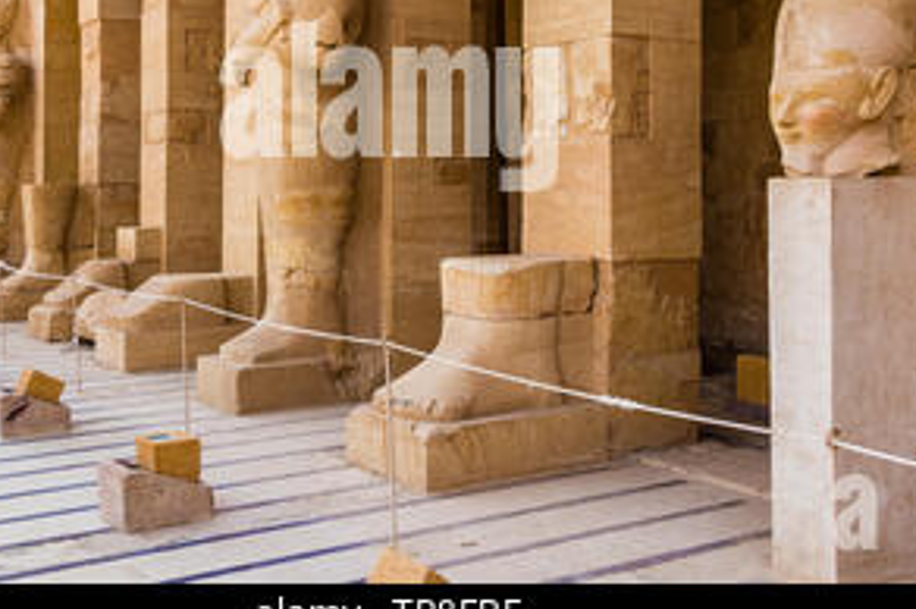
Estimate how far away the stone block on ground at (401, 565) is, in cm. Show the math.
Endpoints: (365, 577), (447, 578)
Physical size ≈ 21.5 cm
Size in pixels = √((447 - 365)² + (578 - 577)²) = 82 px
Focal length ≈ 1100 px
Depth = focal length × physical size / size in pixels = 1100 × 21.5 / 82 = 288.4 cm
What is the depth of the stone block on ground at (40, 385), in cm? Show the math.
Endpoints: (18, 378), (64, 392)
Physical size ≈ 24.5 cm
Size in pixels = √((64 - 18)² + (392 - 378)²) = 48 px
Depth = focal length × physical size / size in pixels = 1100 × 24.5 / 48 = 561.5 cm
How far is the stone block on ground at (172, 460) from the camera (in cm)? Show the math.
Endpoints: (133, 456), (202, 456)
Physical size ≈ 25.1 cm
Size in pixels = 202 - 133 = 69 px
Depth = focal length × physical size / size in pixels = 1100 × 25.1 / 69 = 400.1 cm
